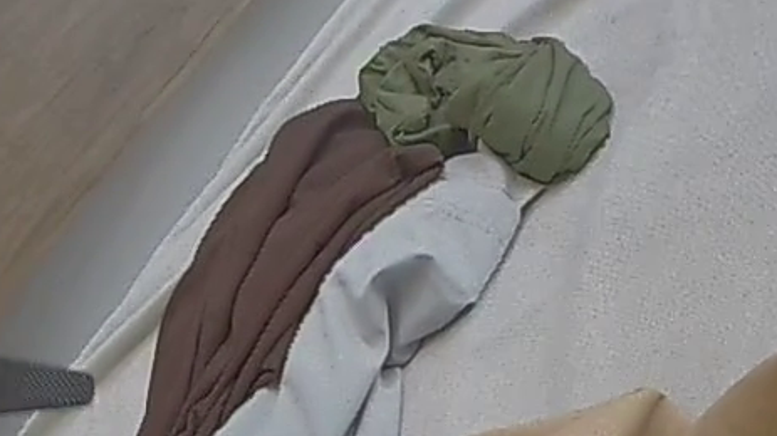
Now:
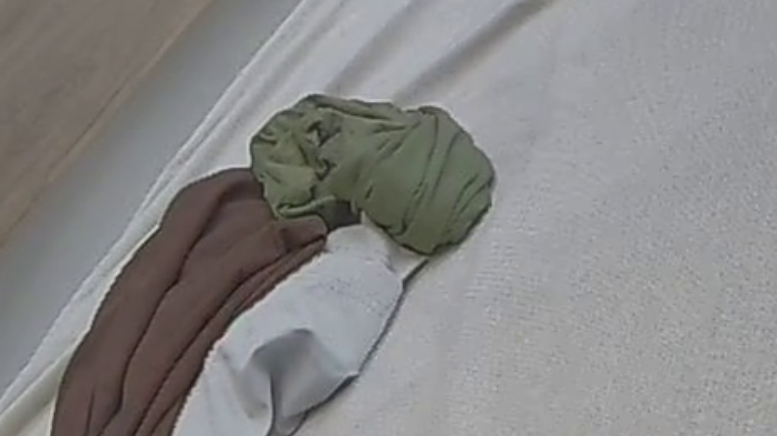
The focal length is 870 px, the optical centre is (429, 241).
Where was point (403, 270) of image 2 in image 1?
[521, 198]
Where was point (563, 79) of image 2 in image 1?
[681, 9]
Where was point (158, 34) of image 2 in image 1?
out of view
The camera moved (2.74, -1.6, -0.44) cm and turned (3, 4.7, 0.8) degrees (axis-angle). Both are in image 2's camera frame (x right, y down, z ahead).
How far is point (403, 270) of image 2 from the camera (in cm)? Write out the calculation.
Same point in image 1: (521, 198)
Lens distortion: small
With the camera's turn undone = (521, 198) rotated by (-3, -4.7, -0.8) degrees = (449, 243)
Disparity in x = 449 - 403 = 46 px
Pixels from centre = 449 - 429 = 20 px
Depth = (focal length * move right - pixels from centre * move ahead) / disparity = (870 * 2.74 - 20 * (-0.44)) / 46 = (2383.8 - (-8.8)) / 46 = 2392.6 / 46 = 52.0 cm
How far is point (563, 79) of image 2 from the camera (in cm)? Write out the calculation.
Same point in image 1: (681, 9)
Lens distortion: too large to triangulate
Estimated depth: about 56.0 cm
